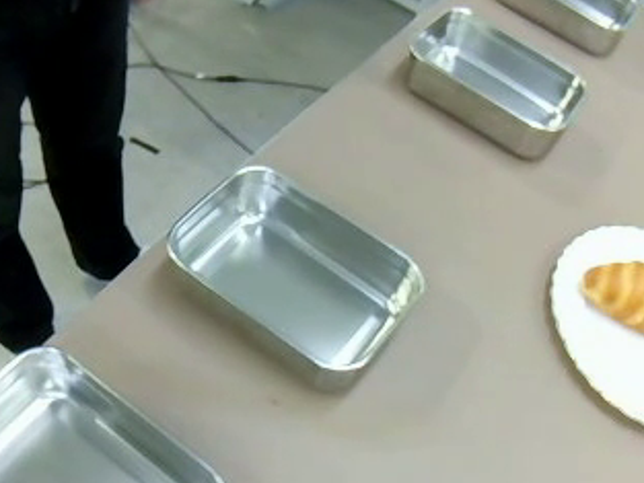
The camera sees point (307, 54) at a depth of 222.1cm.
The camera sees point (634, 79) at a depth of 92.2cm.
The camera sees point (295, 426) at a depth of 55.3cm.
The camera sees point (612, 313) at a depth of 64.8cm.
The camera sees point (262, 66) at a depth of 215.6cm.
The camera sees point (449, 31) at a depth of 84.2cm.
